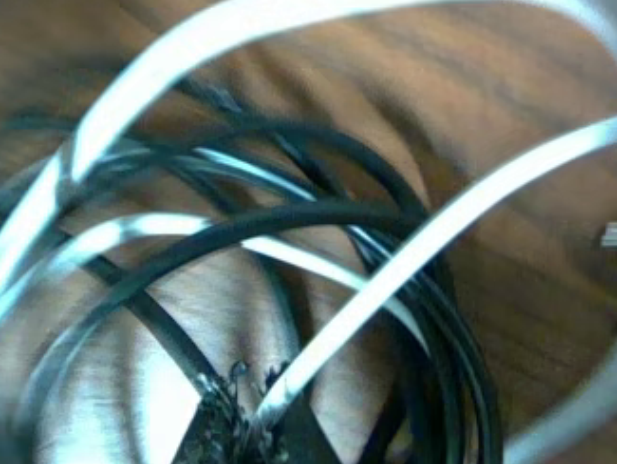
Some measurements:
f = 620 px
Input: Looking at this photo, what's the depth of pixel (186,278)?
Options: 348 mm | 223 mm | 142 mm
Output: 142 mm
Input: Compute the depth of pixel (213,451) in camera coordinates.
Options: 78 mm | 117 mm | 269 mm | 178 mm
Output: 78 mm
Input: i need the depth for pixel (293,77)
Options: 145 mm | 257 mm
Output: 145 mm
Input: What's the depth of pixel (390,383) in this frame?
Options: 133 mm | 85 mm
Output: 133 mm
